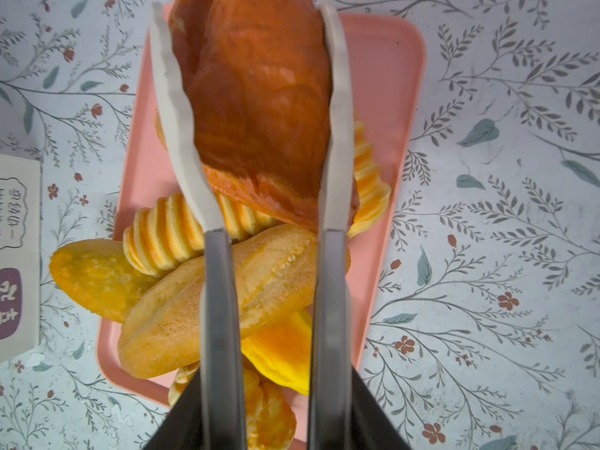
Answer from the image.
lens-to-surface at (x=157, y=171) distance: 26.2 cm.
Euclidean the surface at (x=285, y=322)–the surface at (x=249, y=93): 16.8 cm.
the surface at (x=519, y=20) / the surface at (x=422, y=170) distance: 13.6 cm.
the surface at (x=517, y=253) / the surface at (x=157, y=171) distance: 34.2 cm.
